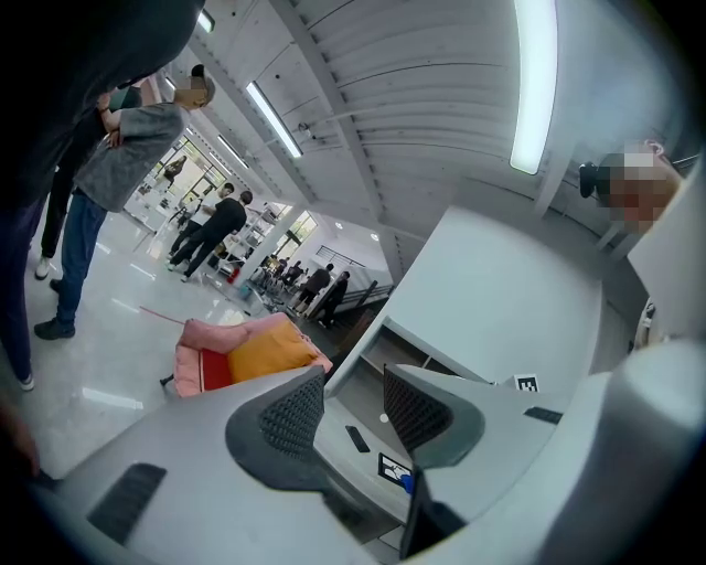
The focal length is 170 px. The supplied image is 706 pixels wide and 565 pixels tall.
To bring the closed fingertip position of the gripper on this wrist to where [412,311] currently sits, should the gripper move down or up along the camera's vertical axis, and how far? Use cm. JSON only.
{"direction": "down", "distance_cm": 11.6}

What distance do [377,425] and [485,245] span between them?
1378 mm

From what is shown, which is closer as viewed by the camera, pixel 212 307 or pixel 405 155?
pixel 405 155

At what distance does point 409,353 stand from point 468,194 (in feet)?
4.743

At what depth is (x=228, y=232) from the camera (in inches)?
86.59

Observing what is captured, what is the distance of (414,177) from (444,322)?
1734mm

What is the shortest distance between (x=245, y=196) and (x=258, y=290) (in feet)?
7.190

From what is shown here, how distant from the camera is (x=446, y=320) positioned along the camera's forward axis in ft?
3.001

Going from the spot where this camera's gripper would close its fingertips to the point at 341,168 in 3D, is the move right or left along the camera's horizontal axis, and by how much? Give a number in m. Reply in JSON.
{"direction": "left", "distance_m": 0.196}

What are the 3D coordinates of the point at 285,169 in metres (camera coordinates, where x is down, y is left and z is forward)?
(-2.441, 1.436, 2.980)

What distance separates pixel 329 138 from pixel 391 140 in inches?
38.89

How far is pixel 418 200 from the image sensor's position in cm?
200.2

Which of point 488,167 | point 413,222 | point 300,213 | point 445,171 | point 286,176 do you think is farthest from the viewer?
point 300,213

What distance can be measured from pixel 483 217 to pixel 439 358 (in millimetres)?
1128

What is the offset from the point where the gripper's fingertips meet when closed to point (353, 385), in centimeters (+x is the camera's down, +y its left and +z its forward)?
(58.3, 0.6, 85.2)

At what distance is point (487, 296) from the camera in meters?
0.869

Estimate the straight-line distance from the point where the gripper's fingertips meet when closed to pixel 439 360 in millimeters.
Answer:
906

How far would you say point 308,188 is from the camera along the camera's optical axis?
3546 millimetres

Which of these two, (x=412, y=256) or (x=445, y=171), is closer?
(x=445, y=171)

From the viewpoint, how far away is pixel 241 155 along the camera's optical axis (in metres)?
3.160

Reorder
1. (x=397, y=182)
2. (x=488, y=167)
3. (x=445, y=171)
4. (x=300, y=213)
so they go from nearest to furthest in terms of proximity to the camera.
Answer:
(x=488, y=167) → (x=445, y=171) → (x=397, y=182) → (x=300, y=213)

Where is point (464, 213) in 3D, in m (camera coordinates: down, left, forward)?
(-0.588, -0.918, 1.167)

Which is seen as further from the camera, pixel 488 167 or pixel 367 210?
pixel 367 210

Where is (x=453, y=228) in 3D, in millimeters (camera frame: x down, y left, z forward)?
(-433, -777, 1146)

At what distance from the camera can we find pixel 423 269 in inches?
43.57

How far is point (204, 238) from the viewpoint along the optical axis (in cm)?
200.5

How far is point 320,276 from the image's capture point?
14.409ft
